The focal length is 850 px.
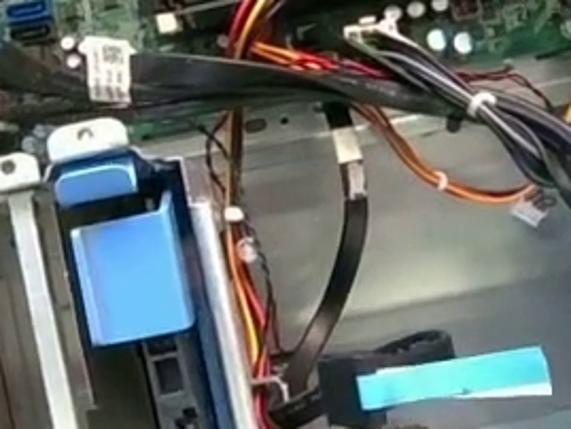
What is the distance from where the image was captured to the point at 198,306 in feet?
0.62

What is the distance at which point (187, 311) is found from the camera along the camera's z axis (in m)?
0.18

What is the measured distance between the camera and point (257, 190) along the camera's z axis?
337mm

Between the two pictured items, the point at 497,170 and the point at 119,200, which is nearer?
the point at 119,200

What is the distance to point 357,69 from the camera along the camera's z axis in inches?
10.56

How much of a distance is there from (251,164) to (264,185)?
0.41 inches

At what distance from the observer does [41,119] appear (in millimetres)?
267

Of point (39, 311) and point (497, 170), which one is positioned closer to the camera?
point (39, 311)

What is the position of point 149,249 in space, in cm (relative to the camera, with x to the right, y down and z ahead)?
(-2.9, 0.7, 18.1)

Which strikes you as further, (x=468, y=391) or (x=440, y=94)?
(x=440, y=94)

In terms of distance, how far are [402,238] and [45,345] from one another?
18.7 cm

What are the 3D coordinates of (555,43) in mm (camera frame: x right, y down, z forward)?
(102, -65, 324)

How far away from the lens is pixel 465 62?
320 mm

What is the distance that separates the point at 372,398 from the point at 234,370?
0.04 meters

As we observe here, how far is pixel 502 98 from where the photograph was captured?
263 mm

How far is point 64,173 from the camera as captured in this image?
0.589ft

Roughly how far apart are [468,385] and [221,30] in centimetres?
20.6

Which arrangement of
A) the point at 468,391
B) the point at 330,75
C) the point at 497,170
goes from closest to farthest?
the point at 468,391
the point at 330,75
the point at 497,170

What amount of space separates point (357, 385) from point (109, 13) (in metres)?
0.21

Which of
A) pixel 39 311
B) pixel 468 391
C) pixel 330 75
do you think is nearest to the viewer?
pixel 468 391

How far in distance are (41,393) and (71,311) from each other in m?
0.16

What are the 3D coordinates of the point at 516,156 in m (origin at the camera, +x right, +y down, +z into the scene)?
(0.070, -0.018, 0.260)

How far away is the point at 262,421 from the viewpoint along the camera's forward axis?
9.34 inches
